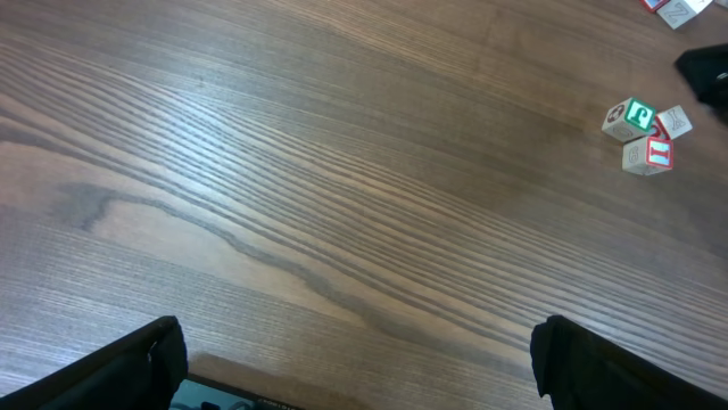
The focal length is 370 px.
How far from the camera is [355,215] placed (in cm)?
34.9

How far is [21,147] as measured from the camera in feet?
1.073

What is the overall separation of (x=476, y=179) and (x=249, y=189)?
8.64 inches

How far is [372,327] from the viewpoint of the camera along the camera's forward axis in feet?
1.089

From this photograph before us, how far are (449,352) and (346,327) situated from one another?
0.320 ft

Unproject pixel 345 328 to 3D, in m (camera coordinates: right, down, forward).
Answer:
(-0.018, 0.109, 0.329)

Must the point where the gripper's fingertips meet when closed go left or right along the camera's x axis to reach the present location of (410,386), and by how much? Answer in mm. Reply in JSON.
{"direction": "right", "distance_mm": 40}

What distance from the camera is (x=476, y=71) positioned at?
39.0 centimetres

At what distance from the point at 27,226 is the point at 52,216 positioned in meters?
0.020

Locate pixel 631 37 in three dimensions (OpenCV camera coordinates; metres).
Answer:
(0.305, -0.193, 0.418)

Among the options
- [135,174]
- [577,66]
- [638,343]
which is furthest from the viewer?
[577,66]

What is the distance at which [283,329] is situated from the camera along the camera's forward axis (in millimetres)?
323

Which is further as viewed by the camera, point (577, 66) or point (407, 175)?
point (577, 66)

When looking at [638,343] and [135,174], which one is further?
[638,343]

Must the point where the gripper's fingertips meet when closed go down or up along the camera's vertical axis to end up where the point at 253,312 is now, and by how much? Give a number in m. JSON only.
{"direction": "down", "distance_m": 0.060}

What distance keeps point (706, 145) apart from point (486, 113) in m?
0.254

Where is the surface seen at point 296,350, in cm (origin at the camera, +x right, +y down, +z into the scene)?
(-6.0, 12.6, 32.1)

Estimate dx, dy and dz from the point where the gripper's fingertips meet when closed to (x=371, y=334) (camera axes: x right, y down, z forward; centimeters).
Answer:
(0.6, 8.1, 23.6)

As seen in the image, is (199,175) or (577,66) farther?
(577,66)

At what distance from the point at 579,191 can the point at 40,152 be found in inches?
20.32

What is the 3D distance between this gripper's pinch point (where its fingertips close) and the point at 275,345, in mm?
253

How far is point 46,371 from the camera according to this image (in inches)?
11.73

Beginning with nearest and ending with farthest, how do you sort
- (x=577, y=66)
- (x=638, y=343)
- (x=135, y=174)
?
1. (x=135, y=174)
2. (x=638, y=343)
3. (x=577, y=66)

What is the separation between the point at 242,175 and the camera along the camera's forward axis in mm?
343

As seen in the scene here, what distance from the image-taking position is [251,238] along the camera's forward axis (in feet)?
1.096

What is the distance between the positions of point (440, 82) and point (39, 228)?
39.6 centimetres

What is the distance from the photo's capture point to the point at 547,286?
357mm
